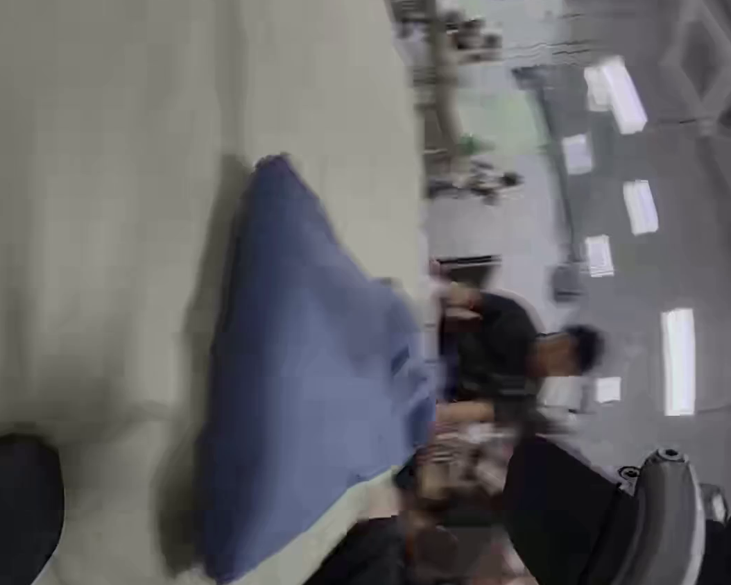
[request] Depth check: is the point at column 488, row 303 in front of the point at column 581, row 26 from the camera's point of view? Write 1 for yes and 0 for no.
[reply] 1
[request] what is distance of the point at column 532, row 332 to the camera
Use m. Roughly is fine.
[reply] 1.5 meters
[request] distance from the point at column 462, row 350 to the point at column 494, row 303 in m? Roughly is fine.
[reply] 0.2 meters
[request] How far does the camera sit from the point at column 467, row 311 in m? Roughly is fine.
[reply] 1.5 meters
[request] Can you tell how far the point at column 494, row 303 is from the camera in m? Roughly is fine.
[reply] 1.5 meters
